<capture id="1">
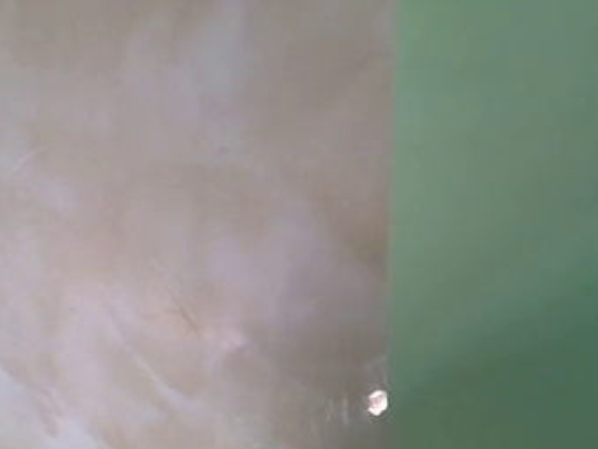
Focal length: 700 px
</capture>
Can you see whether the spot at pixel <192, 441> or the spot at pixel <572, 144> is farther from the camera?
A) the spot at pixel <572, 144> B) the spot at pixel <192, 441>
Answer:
B)
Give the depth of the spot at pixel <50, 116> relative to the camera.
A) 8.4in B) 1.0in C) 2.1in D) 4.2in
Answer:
D)
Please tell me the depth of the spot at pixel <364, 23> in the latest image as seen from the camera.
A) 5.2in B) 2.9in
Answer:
B)
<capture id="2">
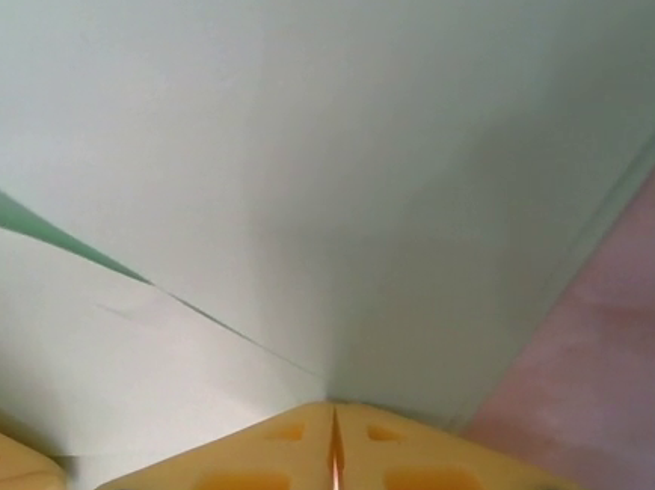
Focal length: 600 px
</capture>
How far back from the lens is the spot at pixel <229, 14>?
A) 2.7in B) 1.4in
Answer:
A)
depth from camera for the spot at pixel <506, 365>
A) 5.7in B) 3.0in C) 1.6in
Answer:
B)
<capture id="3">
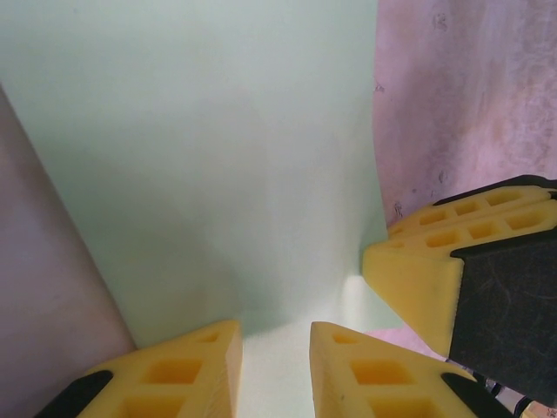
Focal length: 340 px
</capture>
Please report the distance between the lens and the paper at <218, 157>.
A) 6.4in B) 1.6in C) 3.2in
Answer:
C)
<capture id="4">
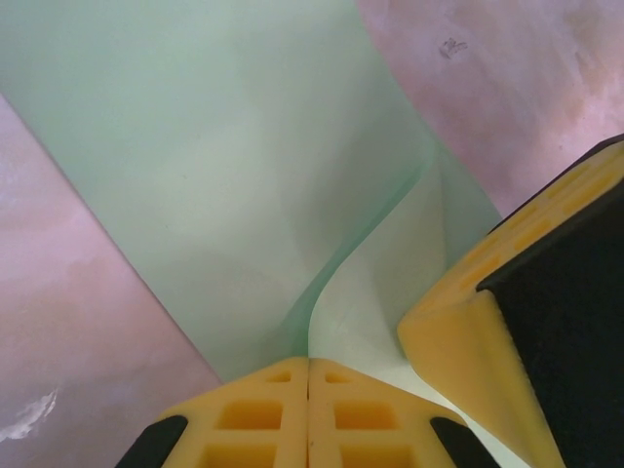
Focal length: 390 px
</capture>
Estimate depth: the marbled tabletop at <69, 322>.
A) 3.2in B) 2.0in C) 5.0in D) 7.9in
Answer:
A)
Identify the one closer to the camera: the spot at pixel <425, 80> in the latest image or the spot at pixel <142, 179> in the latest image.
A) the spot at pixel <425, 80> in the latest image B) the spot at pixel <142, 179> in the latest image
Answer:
B)
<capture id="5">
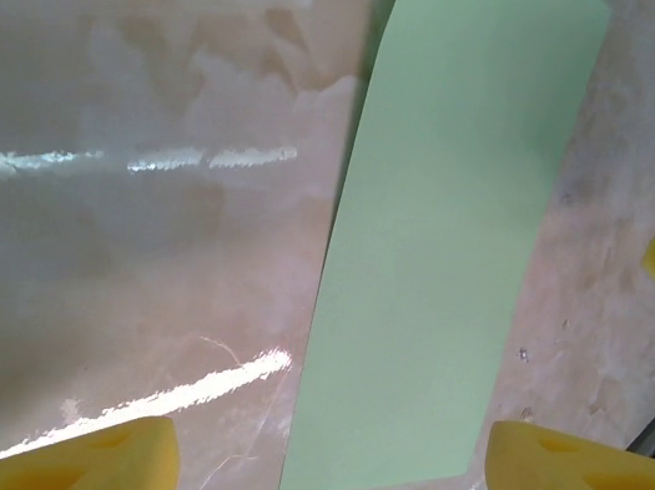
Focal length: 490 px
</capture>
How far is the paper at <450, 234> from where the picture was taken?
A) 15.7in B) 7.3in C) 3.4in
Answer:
B)
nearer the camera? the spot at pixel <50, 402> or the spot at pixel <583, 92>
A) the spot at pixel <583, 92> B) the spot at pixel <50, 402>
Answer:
B)
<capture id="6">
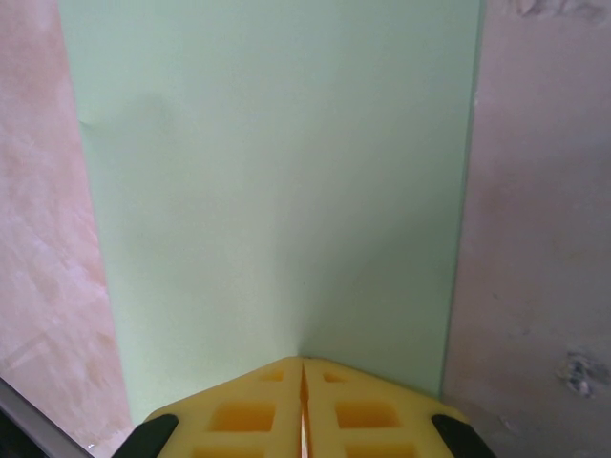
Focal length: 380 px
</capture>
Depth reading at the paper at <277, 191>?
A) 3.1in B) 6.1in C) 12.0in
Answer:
A)
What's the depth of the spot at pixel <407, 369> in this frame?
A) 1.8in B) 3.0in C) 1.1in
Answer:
B)
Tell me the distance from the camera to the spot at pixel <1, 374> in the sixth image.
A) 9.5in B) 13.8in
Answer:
A)
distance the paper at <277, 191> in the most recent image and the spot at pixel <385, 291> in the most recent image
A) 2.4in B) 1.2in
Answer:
B)
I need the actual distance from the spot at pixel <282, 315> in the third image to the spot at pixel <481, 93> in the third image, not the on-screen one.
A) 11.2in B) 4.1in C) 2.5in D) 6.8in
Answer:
D)
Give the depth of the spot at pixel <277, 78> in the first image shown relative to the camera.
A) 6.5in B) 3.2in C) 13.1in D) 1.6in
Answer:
B)
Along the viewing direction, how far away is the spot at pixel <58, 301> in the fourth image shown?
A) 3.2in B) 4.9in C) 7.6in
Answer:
A)
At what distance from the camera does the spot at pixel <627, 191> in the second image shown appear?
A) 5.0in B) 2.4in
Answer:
B)
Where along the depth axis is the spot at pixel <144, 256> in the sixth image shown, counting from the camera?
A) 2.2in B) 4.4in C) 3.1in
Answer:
B)
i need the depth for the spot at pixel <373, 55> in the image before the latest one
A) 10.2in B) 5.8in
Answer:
B)
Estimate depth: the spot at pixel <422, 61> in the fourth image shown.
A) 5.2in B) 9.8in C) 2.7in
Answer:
A)
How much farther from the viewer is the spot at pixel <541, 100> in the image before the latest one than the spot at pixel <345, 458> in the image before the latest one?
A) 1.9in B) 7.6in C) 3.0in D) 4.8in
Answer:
A)
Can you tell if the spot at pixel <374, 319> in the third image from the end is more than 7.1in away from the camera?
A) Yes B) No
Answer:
B)
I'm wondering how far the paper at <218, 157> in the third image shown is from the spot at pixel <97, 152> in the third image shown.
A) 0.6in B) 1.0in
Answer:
B)
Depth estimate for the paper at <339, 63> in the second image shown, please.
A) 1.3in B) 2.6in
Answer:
B)
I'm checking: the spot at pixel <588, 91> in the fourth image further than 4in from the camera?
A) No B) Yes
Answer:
B)
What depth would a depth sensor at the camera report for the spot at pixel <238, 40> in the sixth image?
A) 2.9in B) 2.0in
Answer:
A)
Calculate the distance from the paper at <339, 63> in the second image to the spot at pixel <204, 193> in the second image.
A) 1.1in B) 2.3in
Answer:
A)
